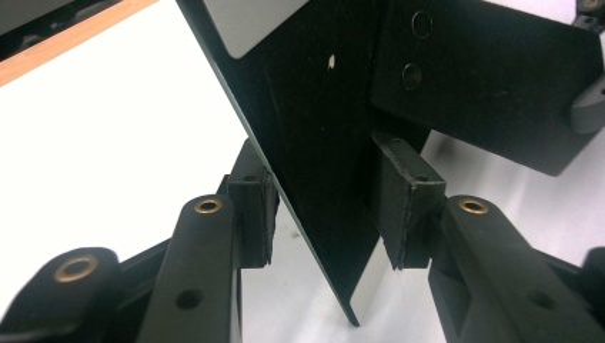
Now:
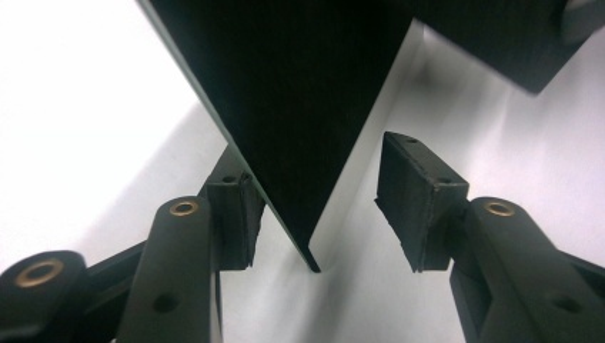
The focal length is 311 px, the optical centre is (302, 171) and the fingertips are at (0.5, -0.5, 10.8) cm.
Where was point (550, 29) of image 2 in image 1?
[561, 123]
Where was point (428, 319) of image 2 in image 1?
out of view
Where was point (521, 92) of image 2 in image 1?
[540, 173]
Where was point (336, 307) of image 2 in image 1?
out of view
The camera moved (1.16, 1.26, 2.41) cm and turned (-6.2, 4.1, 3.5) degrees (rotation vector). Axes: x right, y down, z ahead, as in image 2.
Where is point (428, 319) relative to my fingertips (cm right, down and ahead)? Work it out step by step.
In image 1: out of view, so can't triangulate
Depth by eye ≈ 11.4 cm
Right of the camera = (x - centre x) · depth / focal length = (428 - 302) · 11.4 / 311 = 4.6 cm
Down from the camera = (y - centre y) · depth / focal length = (319 - 171) · 11.4 / 311 = 5.4 cm
From the fingertips = (right, down, depth) - fingertips = (4.6, 5.4, 11.4) - (0.5, -0.5, 10.8) = (4.1, 5.9, 0.6) cm
Would the fingertips close on that exact spot? no
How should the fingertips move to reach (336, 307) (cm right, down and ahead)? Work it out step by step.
In image 1: out of view, so can't triangulate
Depth by eye ≈ 11.7 cm
Right of the camera = (x - centre x) · depth / focal length = (336 - 302) · 11.7 / 311 = 1.3 cm
Down from the camera = (y - centre y) · depth / focal length = (307 - 171) · 11.7 / 311 = 5.1 cm
From the fingertips = (right, down, depth) - fingertips = (1.3, 5.1, 11.7) - (0.5, -0.5, 10.8) = (0.8, 5.6, 0.9) cm
Would the fingertips close on that exact spot? no
